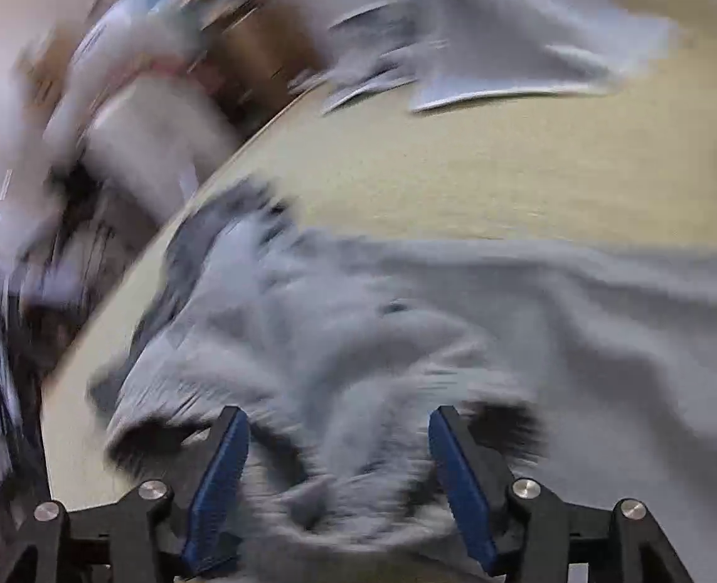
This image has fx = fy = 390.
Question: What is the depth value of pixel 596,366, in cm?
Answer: 21.2 centimeters.

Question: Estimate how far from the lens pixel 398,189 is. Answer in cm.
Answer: Pixel 398,189 sits about 45.6 centimeters away.

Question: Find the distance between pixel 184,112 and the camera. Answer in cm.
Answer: Pixel 184,112 sits about 101.7 centimeters away.

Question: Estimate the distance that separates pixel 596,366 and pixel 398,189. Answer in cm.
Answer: They're about 31.4 centimeters apart.

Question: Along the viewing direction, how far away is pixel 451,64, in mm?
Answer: Maybe 626 millimeters.

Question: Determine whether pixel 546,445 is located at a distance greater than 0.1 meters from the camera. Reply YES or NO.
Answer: YES.

